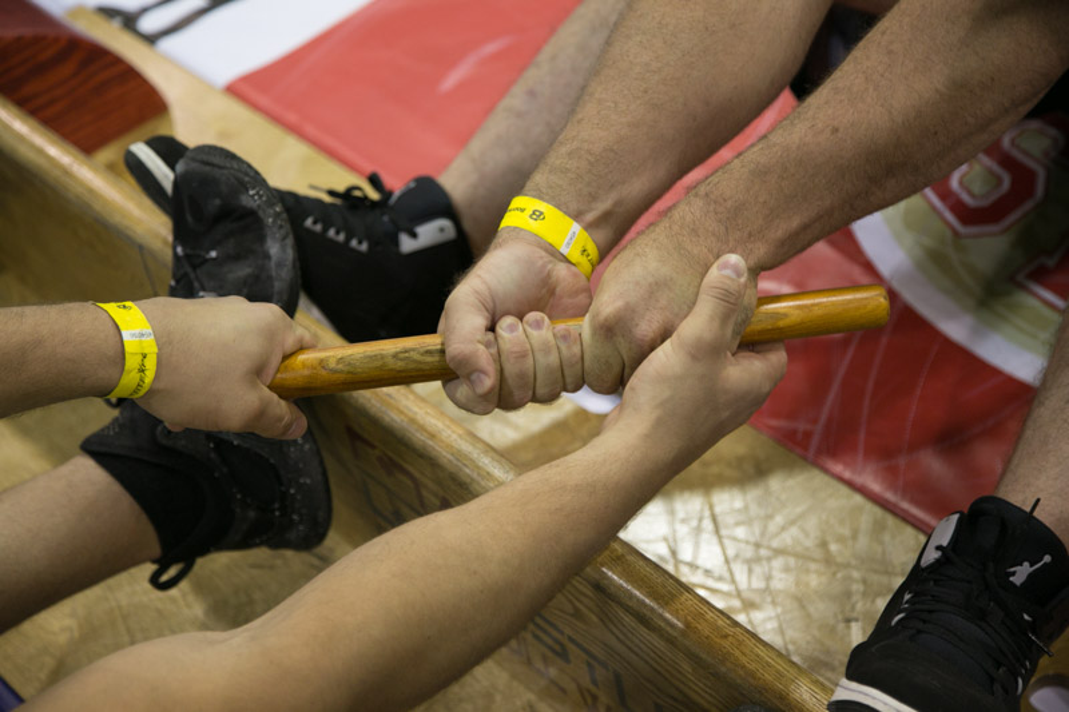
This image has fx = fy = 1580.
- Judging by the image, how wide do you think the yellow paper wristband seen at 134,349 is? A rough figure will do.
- 2 cm
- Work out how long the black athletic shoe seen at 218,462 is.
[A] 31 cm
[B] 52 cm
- A
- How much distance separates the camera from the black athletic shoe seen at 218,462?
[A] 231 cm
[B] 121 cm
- B
